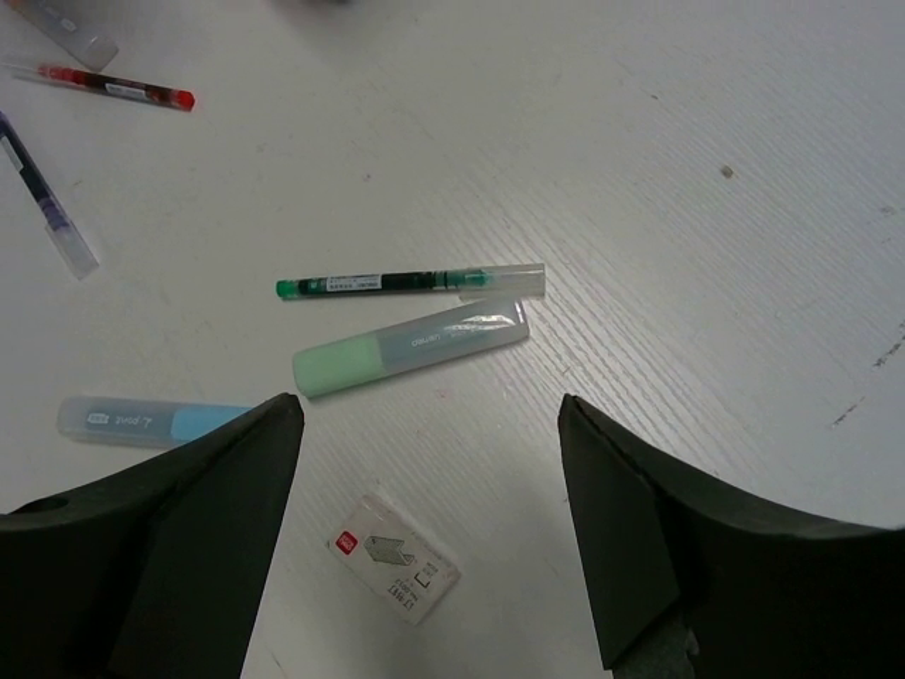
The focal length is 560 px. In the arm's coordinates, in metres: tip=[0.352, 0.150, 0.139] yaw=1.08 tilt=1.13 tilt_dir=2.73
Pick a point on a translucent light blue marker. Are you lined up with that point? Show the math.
Translucent light blue marker: pixel (164, 425)
Where the gripper would land if it went straight down: (478, 442)
Offset right in the image ≈ -0.165 m
Offset up in the image ≈ 0.008 m
Image right, in the arm's axes = (cos(yaw), sin(yaw)) = (cos(1.08), sin(1.08)) = (0.471, 0.882)
Image up, in the arm's axes = (-sin(yaw), cos(yaw)) = (-0.882, 0.471)
Move = offset right × image right + offset up × image up = -0.165 × (0.471, 0.882) + 0.008 × (-0.882, 0.471) = (-0.085, -0.142) m
Goal = tip + move = (0.352, 0.150) + (-0.085, -0.142) = (0.267, 0.008) m
Distance to move = √((-0.085)² + (-0.142)²) = 0.165 m
Lined up (within 0.02 m)? 0.165 ≥ 0.02, so no
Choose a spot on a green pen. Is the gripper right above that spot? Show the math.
Green pen: pixel (523, 279)
Where the gripper would land if it went straight down: (478, 442)
Offset right in the image ≈ 0.024 m
Offset up in the image ≈ 0.081 m
Image right, in the arm's axes = (cos(yaw), sin(yaw)) = (cos(1.08), sin(1.08)) = (0.471, 0.882)
Image up, in the arm's axes = (-sin(yaw), cos(yaw)) = (-0.882, 0.471)
Move = offset right × image right + offset up × image up = 0.024 × (0.471, 0.882) + 0.081 × (-0.882, 0.471) = (-0.060, 0.059) m
Goal = tip + move = (0.352, 0.150) + (-0.060, 0.059) = (0.292, 0.209) m
Distance to move = √((-0.060)² + 0.059²) = 0.084 m
Lined up (within 0.02 m)? 0.084 ≥ 0.02, so no
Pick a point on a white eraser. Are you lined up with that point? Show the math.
White eraser: pixel (375, 543)
Where the gripper would land if it went straight down: (478, 442)
Offset right in the image ≈ -0.047 m
Offset up in the image ≈ -0.046 m
Image right, in the arm's axes = (cos(yaw), sin(yaw)) = (cos(1.08), sin(1.08)) = (0.471, 0.882)
Image up, in the arm's axes = (-sin(yaw), cos(yaw)) = (-0.882, 0.471)
Move = offset right × image right + offset up × image up = -0.047 × (0.471, 0.882) + (-0.046) × (-0.882, 0.471) = (0.018, -0.063) m
Goal = tip + move = (0.352, 0.150) + (0.018, -0.063) = (0.370, 0.087) m
Distance to move = √(0.018² + (-0.063)²) = 0.066 m
Lined up (within 0.02 m)? 0.066 ≥ 0.02, so no
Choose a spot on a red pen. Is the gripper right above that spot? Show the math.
Red pen: pixel (38, 71)
Where the gripper would land if it went straight down: (478, 442)
Offset right in the image ≈ -0.292 m
Offset up in the image ≈ 0.242 m
Image right, in the arm's axes = (cos(yaw), sin(yaw)) = (cos(1.08), sin(1.08)) = (0.471, 0.882)
Image up, in the arm's axes = (-sin(yaw), cos(yaw)) = (-0.882, 0.471)
Move = offset right × image right + offset up × image up = -0.292 × (0.471, 0.882) + 0.242 × (-0.882, 0.471) = (-0.351, -0.144) m
Goal = tip + move = (0.352, 0.150) + (-0.351, -0.144) = (0.001, 0.006) m
Distance to move = √((-0.351)² + (-0.144)²) = 0.379 m
Lined up (within 0.02 m)? 0.379 ≥ 0.02, so no
